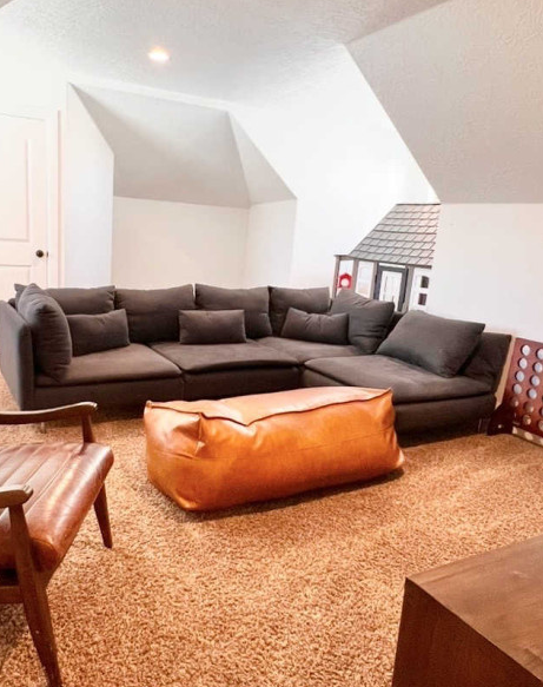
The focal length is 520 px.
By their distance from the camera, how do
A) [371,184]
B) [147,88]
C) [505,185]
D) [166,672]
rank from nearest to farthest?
[166,672] < [505,185] < [147,88] < [371,184]

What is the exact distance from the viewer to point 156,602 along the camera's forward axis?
5.56 feet

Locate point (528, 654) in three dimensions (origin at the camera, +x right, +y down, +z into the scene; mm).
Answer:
(467, 577, 1009)

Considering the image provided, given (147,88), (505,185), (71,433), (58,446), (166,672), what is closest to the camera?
(166,672)

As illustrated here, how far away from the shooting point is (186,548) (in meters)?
2.01

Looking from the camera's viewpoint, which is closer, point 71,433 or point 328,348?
point 71,433

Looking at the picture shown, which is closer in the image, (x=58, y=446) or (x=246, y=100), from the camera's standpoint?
(x=58, y=446)

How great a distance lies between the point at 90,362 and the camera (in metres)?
3.16

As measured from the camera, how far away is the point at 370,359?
3.72 metres

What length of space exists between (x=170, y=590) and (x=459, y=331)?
2.52 m

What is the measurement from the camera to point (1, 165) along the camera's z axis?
430cm

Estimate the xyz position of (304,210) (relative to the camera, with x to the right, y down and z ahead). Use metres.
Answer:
(0.31, -1.40, 5.50)

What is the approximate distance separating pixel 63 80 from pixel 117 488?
376cm

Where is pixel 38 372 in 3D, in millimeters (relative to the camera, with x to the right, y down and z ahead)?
(-1388, 174, 2917)

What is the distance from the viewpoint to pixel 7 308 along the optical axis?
3226 mm

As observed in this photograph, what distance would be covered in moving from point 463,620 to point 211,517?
52.8 inches

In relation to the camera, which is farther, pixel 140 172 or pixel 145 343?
pixel 140 172

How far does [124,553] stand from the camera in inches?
76.4

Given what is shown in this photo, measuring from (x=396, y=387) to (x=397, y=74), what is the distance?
76.1 inches

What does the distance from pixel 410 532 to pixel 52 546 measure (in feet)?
5.04

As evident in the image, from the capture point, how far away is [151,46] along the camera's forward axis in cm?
362

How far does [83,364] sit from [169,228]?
10.4 ft

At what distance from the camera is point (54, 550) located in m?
1.30
